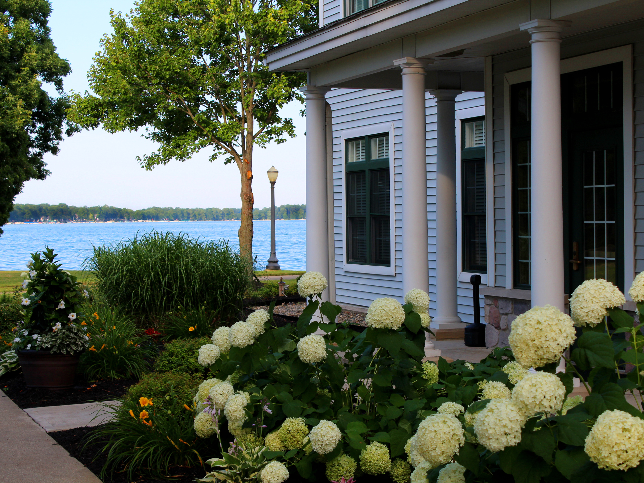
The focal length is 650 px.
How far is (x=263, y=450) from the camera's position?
3.42m

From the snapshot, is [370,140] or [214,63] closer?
[370,140]

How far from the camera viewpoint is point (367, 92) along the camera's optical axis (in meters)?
11.6

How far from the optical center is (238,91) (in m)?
21.0

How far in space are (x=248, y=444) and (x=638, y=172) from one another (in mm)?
4721

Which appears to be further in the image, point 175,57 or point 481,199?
point 175,57

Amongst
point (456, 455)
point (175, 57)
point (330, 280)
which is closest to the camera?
point (456, 455)

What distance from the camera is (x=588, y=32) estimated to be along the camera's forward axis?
262 inches

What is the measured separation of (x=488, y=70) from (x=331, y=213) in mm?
2888

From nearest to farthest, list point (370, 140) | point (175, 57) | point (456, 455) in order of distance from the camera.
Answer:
point (456, 455), point (370, 140), point (175, 57)

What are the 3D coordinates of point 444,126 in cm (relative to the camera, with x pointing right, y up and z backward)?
(169, 159, -889)

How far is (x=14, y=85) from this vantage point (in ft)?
63.7

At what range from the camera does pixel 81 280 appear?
11692 millimetres

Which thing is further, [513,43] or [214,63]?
[214,63]

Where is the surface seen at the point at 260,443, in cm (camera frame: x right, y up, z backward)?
(-35, -115, -368)

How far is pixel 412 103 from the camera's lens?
7131 mm

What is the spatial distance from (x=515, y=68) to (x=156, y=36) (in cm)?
1442

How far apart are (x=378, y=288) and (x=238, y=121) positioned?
11416mm

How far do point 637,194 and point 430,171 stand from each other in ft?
14.3

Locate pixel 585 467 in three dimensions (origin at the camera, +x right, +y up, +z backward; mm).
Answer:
(838, -719, -2060)

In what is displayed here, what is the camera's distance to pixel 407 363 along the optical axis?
11.6 feet

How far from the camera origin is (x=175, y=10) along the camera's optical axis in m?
19.7

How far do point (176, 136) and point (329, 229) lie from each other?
514 inches
